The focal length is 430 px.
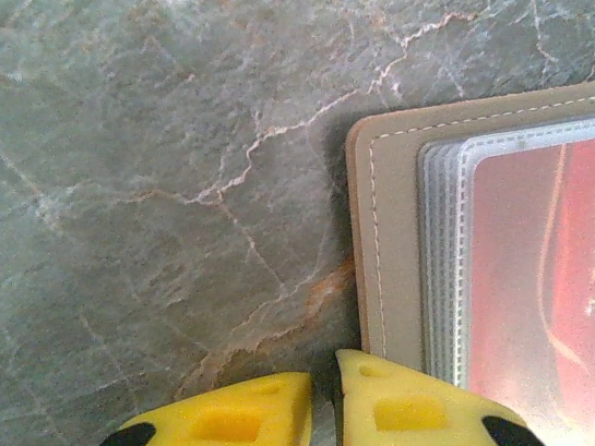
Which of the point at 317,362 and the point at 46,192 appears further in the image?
the point at 317,362

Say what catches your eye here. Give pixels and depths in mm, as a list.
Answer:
- red card (580, 277): 87 mm

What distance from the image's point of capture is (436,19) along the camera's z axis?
0.255 ft

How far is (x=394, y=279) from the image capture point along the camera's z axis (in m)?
0.083

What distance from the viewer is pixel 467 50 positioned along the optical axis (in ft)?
0.266

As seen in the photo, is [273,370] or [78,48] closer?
[78,48]

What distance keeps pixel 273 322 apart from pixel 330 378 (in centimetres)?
2.0

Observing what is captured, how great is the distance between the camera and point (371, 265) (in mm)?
82

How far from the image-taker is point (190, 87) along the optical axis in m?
0.071

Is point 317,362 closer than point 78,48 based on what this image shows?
No

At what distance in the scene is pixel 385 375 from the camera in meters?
0.078

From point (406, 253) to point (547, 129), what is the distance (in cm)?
3.4

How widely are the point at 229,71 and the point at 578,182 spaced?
6.7cm

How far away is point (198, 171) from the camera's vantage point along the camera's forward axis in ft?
0.246

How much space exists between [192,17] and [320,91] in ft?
0.079

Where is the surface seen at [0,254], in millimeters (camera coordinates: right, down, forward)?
(-48, 5, 71)

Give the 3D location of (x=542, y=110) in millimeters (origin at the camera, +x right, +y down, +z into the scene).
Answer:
(50, -23, 84)

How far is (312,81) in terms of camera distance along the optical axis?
0.248 feet
